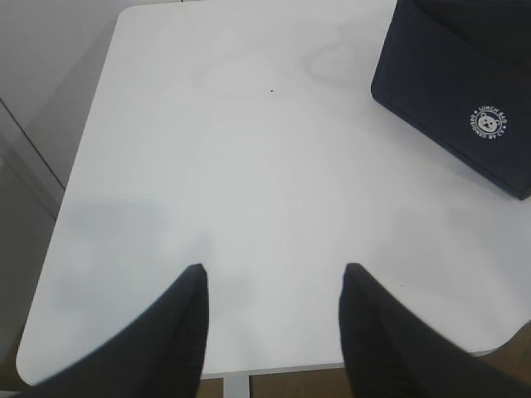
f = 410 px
Side offset from my fingertips to the white logo? Answer in a sentence.
Answer:
Relative to the jaws, the side-to-side position of the white logo is 18.8 centimeters right.
How far is it, along the gripper's heading, from the fingertips to the white logo? Answer in a sentence.
Answer:
Measured along the approach axis, the fingertips are short of the white logo by 25.2 centimeters.
What's the distance from the claw tips to the bag near <452, 75>? Answer in a sentence.
Answer:
The gap from the gripper tips to the bag near <452, 75> is around 31.8 centimeters.
